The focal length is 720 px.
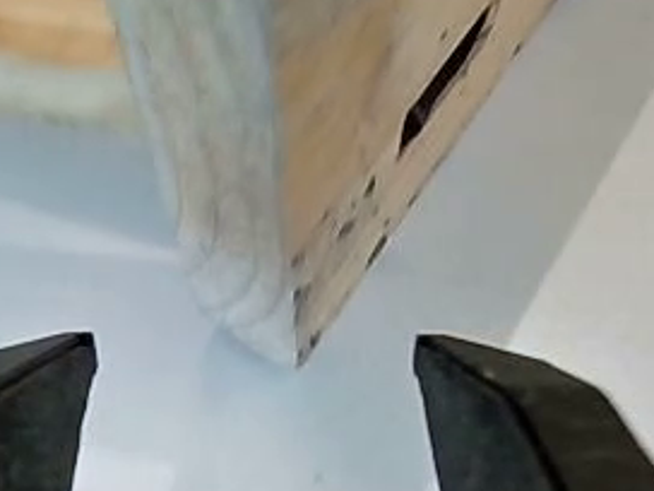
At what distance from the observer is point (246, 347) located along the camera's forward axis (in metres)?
0.154

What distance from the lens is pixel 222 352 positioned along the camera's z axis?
154 millimetres

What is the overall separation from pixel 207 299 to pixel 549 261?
7.5 centimetres

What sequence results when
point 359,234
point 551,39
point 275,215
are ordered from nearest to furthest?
1. point 275,215
2. point 359,234
3. point 551,39

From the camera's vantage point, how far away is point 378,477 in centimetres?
13.5

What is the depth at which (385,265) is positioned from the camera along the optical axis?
167 millimetres

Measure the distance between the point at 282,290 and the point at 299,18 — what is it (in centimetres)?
5.3

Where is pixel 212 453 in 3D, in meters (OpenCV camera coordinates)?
(-0.023, 0.042, 0.141)

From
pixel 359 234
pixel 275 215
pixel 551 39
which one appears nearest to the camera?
pixel 275 215

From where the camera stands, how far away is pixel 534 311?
0.516 feet

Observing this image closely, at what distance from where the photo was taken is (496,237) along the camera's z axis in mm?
170

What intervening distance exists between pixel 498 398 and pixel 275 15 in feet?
0.158

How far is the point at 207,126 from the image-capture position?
0.104 meters

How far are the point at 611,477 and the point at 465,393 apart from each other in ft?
0.068

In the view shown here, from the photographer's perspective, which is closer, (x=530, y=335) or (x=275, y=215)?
(x=275, y=215)

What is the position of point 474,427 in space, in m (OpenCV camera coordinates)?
(0.016, 0.020, 0.080)

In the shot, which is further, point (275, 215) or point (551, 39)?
point (551, 39)

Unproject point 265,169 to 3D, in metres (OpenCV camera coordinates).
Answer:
(-0.009, -0.011, 0.104)

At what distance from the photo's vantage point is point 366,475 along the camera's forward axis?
0.136 m

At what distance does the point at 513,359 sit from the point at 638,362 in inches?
2.94

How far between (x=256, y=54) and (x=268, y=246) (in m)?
0.039

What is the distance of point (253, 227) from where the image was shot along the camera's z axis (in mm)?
118
